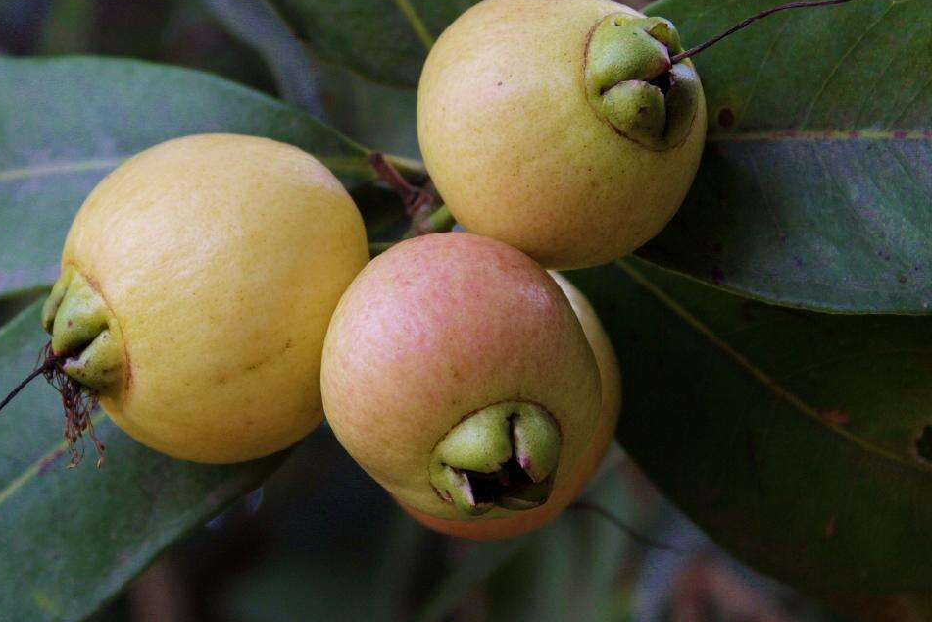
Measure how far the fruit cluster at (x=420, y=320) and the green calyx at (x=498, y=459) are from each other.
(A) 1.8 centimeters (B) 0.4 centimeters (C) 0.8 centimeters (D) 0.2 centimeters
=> A
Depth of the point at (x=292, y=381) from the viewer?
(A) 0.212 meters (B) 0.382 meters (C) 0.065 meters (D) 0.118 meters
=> A
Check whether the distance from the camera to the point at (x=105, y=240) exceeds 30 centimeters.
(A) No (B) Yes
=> A
